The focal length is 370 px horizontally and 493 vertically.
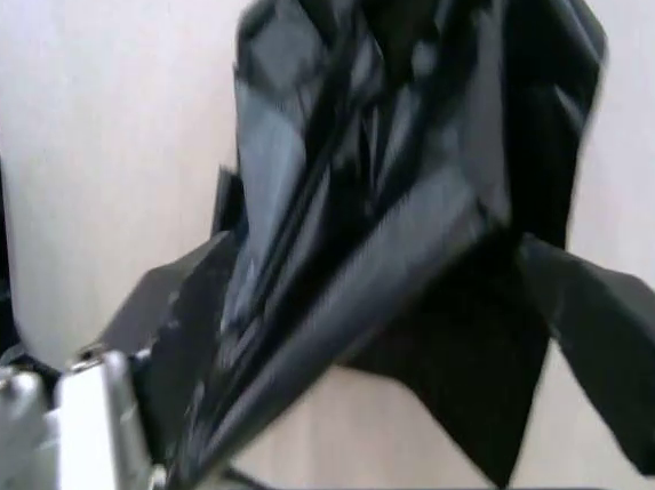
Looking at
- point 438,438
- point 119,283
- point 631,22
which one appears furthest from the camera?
point 119,283

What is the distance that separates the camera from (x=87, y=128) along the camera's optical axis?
483 millimetres

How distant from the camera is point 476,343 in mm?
337

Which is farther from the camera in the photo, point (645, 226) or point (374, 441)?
point (374, 441)

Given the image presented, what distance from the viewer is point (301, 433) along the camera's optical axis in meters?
0.435

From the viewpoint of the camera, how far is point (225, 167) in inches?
16.48

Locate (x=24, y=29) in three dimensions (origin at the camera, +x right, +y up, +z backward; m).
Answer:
(-0.399, 0.213, -0.493)

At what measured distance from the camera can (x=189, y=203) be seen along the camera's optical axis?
1.454 feet

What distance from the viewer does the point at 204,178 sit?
43.0 cm

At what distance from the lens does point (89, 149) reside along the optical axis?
48.7cm

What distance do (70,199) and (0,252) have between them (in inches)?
6.59

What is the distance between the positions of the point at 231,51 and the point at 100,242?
0.281m

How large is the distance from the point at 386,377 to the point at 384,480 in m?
0.093

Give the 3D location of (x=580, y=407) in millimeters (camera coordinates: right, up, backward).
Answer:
(234, -113, -335)

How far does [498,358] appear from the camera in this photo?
1.092 ft

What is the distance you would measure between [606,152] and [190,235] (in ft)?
1.398

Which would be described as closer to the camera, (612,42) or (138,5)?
(612,42)

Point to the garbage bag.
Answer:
[408,195]
